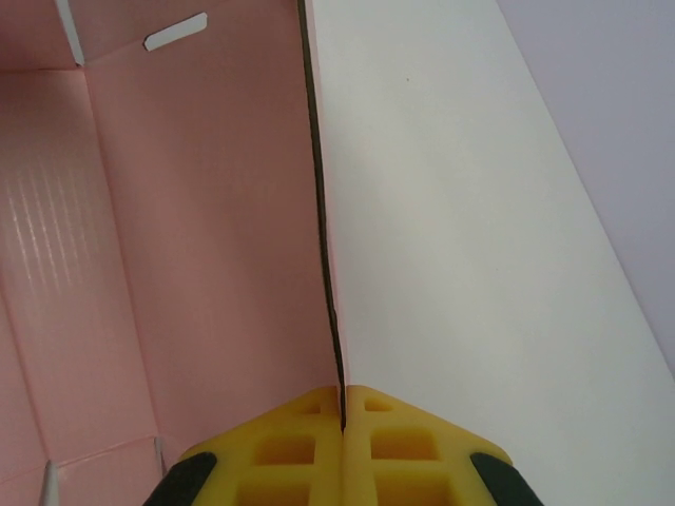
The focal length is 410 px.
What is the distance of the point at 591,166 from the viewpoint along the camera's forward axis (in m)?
0.472

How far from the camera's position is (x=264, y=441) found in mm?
70

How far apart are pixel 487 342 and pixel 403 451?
0.280 meters

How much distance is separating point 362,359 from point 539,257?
240 millimetres

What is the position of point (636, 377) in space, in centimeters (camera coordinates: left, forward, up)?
(-33.8, 46.4, -14.3)

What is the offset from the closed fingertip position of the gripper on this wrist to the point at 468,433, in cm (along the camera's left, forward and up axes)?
(-2.1, -2.4, 0.5)

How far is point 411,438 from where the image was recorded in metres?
0.071

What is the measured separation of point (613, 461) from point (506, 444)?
17.0 cm

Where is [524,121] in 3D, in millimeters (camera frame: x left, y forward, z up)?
(-200, 442, 141)

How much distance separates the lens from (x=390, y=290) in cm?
28.1

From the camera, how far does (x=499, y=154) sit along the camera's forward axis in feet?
1.311

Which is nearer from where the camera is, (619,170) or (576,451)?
(576,451)

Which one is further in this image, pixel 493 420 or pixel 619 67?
pixel 619 67

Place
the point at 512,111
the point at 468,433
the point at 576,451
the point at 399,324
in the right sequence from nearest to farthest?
1. the point at 468,433
2. the point at 399,324
3. the point at 576,451
4. the point at 512,111

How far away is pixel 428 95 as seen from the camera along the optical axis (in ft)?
1.163

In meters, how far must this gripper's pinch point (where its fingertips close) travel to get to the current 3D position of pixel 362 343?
0.166

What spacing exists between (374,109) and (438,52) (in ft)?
0.390

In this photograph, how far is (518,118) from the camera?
0.436 m

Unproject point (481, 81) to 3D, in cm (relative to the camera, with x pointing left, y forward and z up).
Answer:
(-14.2, 41.0, 17.1)

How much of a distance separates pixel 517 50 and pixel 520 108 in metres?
0.080

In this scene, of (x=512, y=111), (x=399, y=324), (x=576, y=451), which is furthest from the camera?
(x=512, y=111)

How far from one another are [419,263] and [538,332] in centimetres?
15.5

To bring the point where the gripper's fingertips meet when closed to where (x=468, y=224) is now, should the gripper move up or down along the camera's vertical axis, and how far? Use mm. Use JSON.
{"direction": "up", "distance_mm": 60}

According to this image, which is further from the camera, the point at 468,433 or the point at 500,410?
the point at 500,410

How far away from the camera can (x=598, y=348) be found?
0.430 metres

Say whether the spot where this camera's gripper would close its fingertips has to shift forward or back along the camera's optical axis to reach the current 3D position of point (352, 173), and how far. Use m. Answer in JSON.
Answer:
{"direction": "forward", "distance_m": 0.191}

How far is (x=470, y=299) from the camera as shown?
1.076 feet
